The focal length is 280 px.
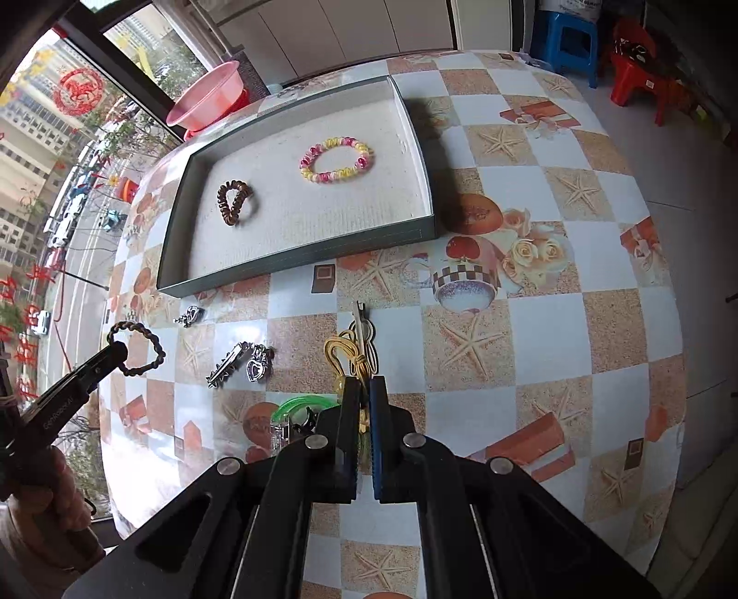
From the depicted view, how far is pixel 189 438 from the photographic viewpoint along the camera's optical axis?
243 mm

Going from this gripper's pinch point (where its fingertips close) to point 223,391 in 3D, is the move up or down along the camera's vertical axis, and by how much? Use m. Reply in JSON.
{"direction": "down", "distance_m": 0.037}

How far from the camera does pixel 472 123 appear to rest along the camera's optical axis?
23.2 cm

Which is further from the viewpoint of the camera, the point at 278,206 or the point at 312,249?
the point at 278,206

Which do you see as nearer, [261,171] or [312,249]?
[312,249]

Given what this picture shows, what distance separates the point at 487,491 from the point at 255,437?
21.8cm

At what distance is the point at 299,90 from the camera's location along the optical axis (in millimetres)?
313

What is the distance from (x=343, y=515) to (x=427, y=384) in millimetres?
127

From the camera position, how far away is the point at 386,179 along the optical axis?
0.240 metres

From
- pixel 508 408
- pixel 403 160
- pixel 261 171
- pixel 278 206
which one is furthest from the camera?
pixel 261 171

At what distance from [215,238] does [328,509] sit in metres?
0.296

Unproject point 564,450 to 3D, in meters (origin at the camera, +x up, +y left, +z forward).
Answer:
(-0.100, -0.150, 0.152)

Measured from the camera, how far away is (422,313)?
0.681 feet

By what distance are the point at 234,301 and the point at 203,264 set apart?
72mm

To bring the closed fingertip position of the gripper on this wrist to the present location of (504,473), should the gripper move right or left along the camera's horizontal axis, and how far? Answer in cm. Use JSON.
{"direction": "right", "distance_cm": 3.5}

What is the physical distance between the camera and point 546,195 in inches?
7.72

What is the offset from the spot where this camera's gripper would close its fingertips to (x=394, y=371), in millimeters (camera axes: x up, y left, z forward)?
(-5, -23, 75)

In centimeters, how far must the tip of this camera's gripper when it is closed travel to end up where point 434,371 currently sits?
8.4

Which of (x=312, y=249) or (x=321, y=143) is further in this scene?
(x=321, y=143)

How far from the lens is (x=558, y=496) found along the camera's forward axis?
0.143 metres

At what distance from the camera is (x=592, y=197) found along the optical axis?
0.596 ft

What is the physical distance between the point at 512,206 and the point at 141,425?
48.8 cm

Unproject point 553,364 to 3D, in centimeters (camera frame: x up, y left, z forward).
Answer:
(-3.6, -14.0, 17.0)

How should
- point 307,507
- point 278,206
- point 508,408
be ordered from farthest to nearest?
point 278,206, point 508,408, point 307,507

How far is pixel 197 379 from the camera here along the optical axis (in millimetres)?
254

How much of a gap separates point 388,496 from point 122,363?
0.789 ft

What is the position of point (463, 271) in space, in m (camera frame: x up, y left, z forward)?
(0.033, -0.078, 0.205)
